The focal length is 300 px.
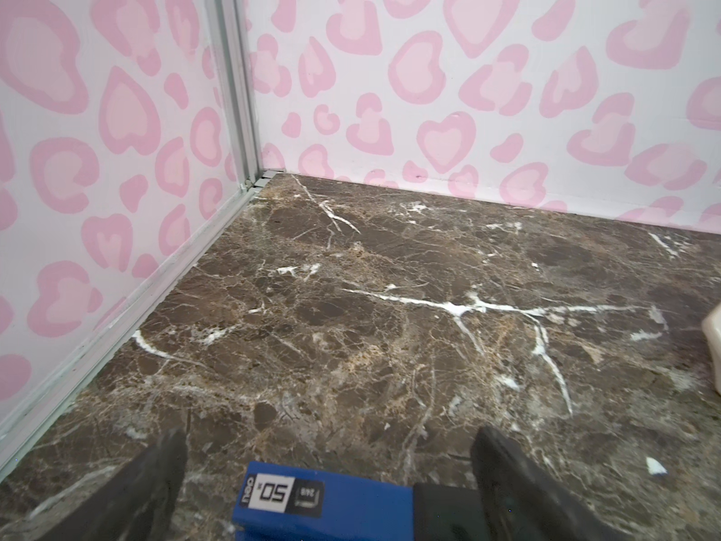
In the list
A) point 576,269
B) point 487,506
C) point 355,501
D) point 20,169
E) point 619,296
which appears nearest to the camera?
point 487,506

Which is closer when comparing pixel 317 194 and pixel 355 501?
pixel 355 501

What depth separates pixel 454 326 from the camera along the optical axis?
26.4 cm

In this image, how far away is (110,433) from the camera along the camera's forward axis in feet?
0.582

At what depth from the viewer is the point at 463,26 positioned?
35.3cm

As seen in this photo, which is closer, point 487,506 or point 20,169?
point 487,506

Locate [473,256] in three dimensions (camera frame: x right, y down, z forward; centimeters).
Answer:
(11.6, -1.4, 33.5)

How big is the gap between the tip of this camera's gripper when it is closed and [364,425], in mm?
115

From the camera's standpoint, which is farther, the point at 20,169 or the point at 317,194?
the point at 317,194

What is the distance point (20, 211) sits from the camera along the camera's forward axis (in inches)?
8.04

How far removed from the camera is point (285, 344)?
0.779 ft

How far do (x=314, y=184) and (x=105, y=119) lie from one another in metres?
0.243

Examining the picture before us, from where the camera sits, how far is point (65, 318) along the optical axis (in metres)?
0.248

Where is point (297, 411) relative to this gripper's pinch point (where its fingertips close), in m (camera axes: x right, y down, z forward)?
(-0.032, 0.038, 0.107)

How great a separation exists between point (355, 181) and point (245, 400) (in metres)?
0.359

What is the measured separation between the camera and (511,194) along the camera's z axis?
45.1 cm

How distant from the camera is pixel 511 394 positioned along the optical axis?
22.5cm

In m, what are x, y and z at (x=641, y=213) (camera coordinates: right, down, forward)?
(0.359, -0.070, 0.435)

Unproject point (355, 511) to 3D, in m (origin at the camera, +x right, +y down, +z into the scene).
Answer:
(-0.003, 0.095, 0.129)

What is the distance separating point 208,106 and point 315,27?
167 millimetres

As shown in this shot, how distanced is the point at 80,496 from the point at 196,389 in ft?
0.248

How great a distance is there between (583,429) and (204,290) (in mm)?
306

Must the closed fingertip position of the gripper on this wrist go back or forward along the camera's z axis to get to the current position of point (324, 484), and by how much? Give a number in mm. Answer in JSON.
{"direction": "forward", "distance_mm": 43}

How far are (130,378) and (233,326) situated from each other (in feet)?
0.256

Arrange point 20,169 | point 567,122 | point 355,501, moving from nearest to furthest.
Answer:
point 355,501 → point 20,169 → point 567,122

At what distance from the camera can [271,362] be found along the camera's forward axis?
0.225 metres

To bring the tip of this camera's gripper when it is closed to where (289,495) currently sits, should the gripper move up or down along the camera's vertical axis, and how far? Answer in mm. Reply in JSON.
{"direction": "down", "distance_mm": 45}
